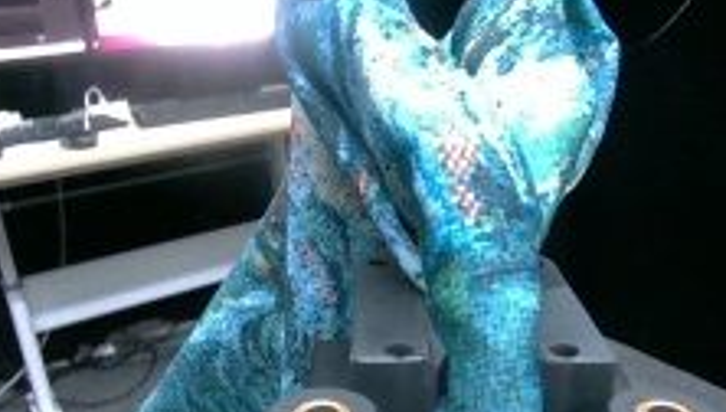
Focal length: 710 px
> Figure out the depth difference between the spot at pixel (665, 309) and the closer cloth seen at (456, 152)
1.32 m.
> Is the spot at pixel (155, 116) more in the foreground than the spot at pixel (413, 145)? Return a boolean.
False
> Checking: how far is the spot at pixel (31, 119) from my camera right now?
1.66 m.
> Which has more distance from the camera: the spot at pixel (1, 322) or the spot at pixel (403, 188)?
The spot at pixel (1, 322).
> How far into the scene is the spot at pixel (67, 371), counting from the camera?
2.04 m.
